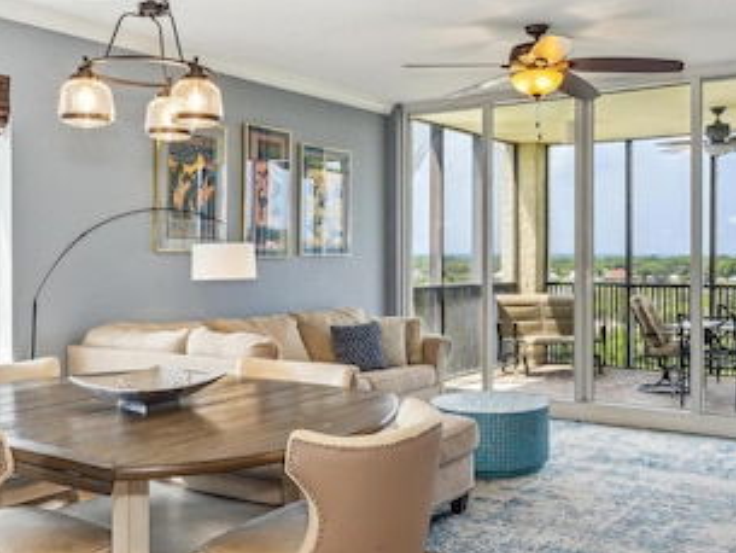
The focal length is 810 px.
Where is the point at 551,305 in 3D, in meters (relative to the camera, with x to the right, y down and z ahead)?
(1.57, 0.24, 6.95)

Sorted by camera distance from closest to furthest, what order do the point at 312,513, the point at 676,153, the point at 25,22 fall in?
the point at 312,513 < the point at 25,22 < the point at 676,153

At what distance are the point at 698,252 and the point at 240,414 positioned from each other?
4.47m

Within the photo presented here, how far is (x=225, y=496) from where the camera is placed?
332 cm

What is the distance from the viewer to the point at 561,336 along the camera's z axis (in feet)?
22.7

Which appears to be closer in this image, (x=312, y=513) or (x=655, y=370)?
(x=312, y=513)

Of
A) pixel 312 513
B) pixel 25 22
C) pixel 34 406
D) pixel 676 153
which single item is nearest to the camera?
pixel 312 513

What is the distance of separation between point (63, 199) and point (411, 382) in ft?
8.41

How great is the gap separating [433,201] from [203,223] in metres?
2.45

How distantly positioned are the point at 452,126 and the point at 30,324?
410cm

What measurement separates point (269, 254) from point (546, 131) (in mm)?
2529

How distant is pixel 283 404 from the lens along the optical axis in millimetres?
2569

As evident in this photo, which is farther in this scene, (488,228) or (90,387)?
(488,228)

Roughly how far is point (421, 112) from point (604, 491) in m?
3.79

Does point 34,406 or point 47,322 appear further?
point 47,322

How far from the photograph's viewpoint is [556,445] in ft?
17.9

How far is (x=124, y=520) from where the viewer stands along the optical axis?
6.54 feet

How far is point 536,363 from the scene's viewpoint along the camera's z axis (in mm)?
7233

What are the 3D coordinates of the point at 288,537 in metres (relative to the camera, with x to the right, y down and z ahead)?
(-0.21, 0.68, 2.16)

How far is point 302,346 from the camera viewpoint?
5.73 metres

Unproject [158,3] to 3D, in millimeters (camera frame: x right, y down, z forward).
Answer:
(-652, -849, 2507)

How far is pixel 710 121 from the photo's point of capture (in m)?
6.17

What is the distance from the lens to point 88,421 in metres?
2.33
